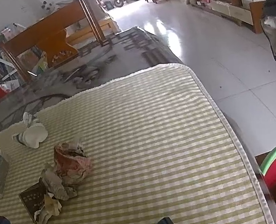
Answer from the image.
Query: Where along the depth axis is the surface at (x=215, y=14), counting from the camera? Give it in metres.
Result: Estimated at 2.890 metres.
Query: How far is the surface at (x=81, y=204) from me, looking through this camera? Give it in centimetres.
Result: Around 25.6 centimetres.
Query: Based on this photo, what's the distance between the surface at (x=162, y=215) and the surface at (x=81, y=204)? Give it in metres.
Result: Roughly 0.111 metres.
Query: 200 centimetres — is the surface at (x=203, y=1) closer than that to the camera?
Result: No.
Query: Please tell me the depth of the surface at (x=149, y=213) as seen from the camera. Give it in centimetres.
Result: The surface at (x=149, y=213) sits about 22.0 centimetres away.
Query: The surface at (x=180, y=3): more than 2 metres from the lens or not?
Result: Yes.
